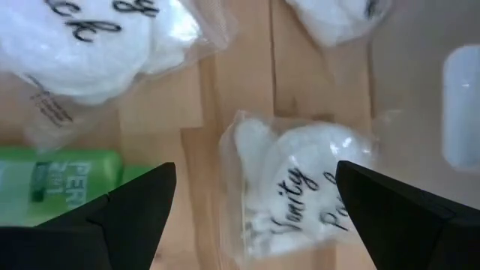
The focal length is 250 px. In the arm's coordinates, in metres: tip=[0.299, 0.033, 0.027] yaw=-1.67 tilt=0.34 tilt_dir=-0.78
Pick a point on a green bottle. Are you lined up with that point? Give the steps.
Green bottle: at (52, 184)
Going straight down, the gripper lands at: (244, 160)
Gap right in the picture ≈ -0.088 m
Gap up in the picture ≈ -0.002 m
Picture right, in the arm's axes = (cos(yaw), sin(yaw)) = (cos(-1.67), sin(-1.67)) = (-0.099, -0.995)
Picture up, in the arm's axes = (-sin(yaw), cos(yaw)) = (0.995, -0.099)
Move = gap right × picture right + gap up × picture up = -0.088 × (-0.099, -0.995) + (-0.002) × (0.995, -0.099) = (0.007, 0.088) m
Goal = tip + move = (0.299, 0.033) + (0.007, 0.088) = (0.306, 0.121) m
Length of the move = √(0.007² + 0.088²) = 0.088 m
Lined up (within 0.02 m)? 0.088 ≥ 0.02, so no
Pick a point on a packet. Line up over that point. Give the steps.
Packet: at (300, 180)
Going straight down, the gripper lands at: (244, 160)
Gap right in the picture ≈ 0.031 m
Gap up in the picture ≈ -0.012 m
Picture right, in the arm's axes = (cos(yaw), sin(yaw)) = (cos(-1.67), sin(-1.67)) = (-0.099, -0.995)
Picture up, in the arm's axes = (-sin(yaw), cos(yaw)) = (0.995, -0.099)
Move = gap right × picture right + gap up × picture up = 0.031 × (-0.099, -0.995) + (-0.012) × (0.995, -0.099) = (-0.015, -0.030) m
Goal = tip + move = (0.299, 0.033) + (-0.015, -0.030) = (0.284, 0.003) m
Length of the move = √((-0.015)² + (-0.030)²) = 0.034 m
Lined up before the move (within 0.02 m)? 0.034 ≥ 0.02, so no
